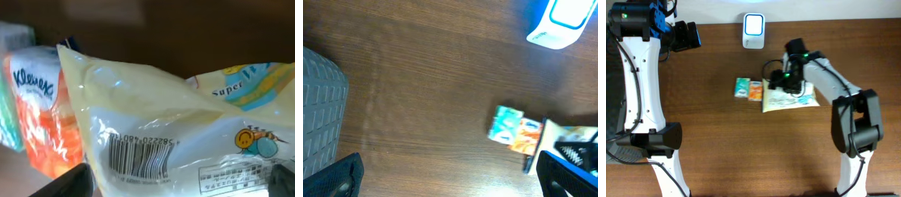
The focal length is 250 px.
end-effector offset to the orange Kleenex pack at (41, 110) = Left: 7.4 cm, up: 0.6 cm, forward: 4.1 cm.
